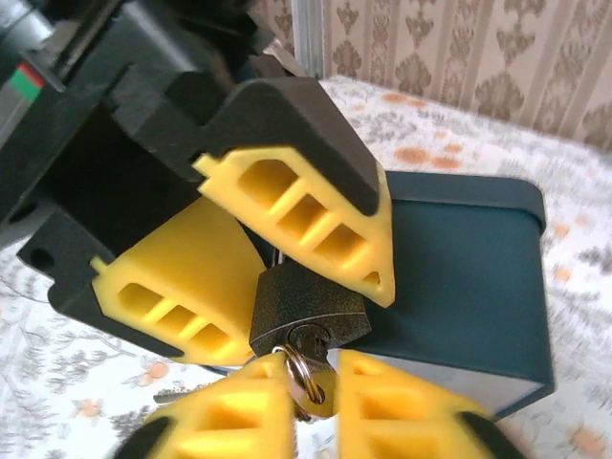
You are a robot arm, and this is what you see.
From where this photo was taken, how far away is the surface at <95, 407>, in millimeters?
Looks like 236 millimeters.
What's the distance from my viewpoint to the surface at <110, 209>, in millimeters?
88 millimeters, roughly.
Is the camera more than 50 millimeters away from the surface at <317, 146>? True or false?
True
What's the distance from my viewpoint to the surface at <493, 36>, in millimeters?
481 millimeters from the camera.
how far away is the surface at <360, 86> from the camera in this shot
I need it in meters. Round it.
Somewhere near 0.64 meters.
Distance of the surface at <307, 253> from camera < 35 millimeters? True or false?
False
